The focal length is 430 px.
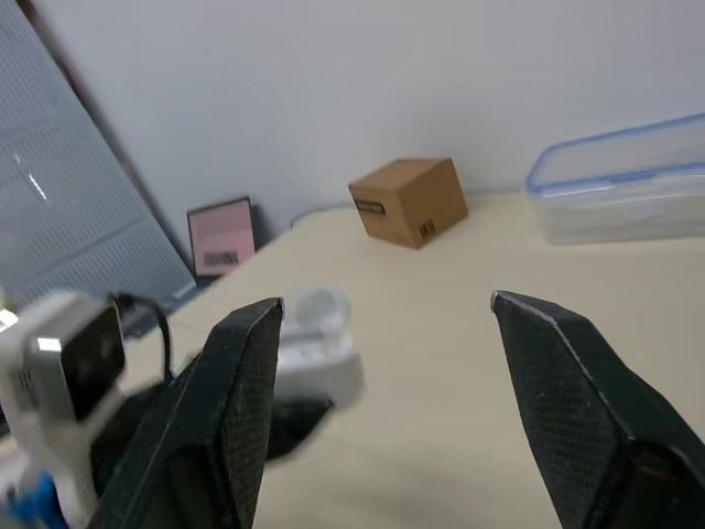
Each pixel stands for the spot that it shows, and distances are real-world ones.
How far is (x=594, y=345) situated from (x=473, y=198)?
0.66m

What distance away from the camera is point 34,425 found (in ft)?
0.56

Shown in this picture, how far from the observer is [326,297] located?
0.682 ft

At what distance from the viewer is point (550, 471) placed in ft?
0.25

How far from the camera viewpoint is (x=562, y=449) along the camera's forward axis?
0.07 metres

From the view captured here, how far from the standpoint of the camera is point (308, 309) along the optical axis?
207 mm

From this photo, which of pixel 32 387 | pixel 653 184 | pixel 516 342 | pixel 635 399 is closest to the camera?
pixel 635 399

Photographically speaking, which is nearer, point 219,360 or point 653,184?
point 219,360

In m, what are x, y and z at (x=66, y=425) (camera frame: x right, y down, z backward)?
(-0.120, 0.067, -0.176)

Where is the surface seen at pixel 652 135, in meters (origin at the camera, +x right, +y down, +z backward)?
(0.350, -0.153, -0.501)

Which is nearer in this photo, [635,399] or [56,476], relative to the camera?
[635,399]

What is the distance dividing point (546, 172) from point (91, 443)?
0.52 meters

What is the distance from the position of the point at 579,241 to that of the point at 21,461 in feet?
1.68

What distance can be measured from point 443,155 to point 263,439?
691 mm

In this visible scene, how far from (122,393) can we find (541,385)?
20.6cm

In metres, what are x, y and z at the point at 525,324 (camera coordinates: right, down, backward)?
(0.035, 0.012, -0.087)

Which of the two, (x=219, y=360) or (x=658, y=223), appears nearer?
(x=219, y=360)

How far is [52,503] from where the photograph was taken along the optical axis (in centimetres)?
20.1

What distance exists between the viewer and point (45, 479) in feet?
0.67

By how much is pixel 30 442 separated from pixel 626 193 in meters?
0.50

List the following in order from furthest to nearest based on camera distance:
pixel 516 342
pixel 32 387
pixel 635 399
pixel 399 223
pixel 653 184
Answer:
pixel 399 223, pixel 653 184, pixel 32 387, pixel 516 342, pixel 635 399

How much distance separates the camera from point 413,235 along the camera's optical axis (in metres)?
0.62

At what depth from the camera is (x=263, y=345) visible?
8.5cm
